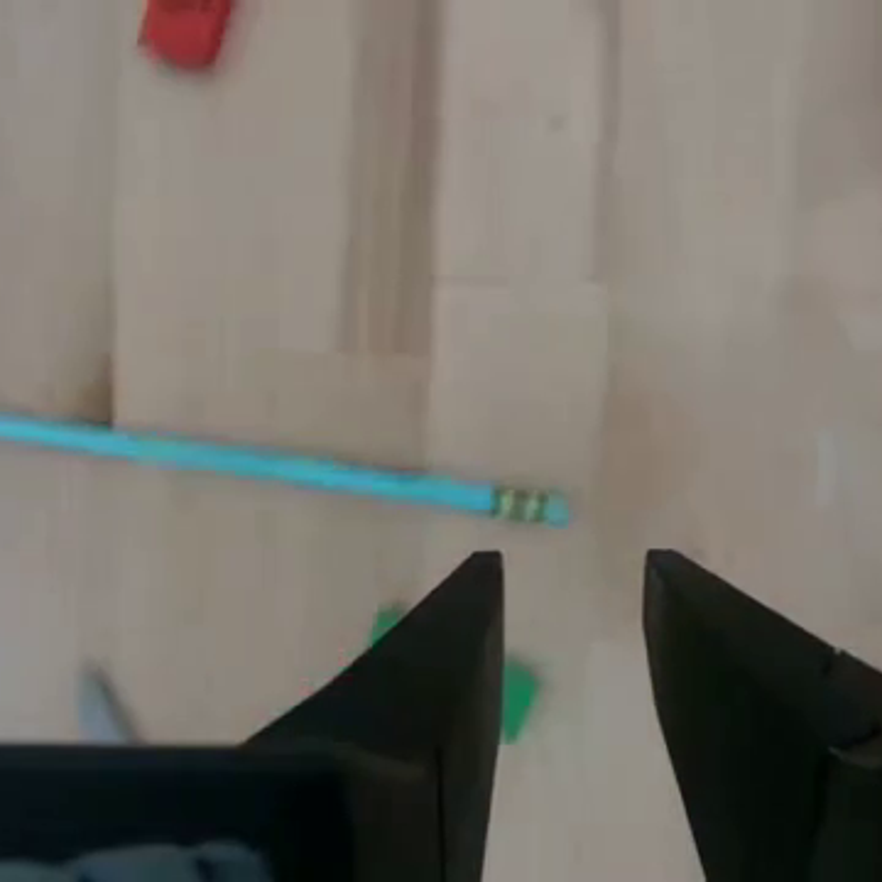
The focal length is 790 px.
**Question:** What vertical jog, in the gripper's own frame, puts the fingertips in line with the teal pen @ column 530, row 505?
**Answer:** Down 3.8 centimetres

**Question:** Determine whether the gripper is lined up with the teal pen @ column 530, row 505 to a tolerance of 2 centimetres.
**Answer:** No

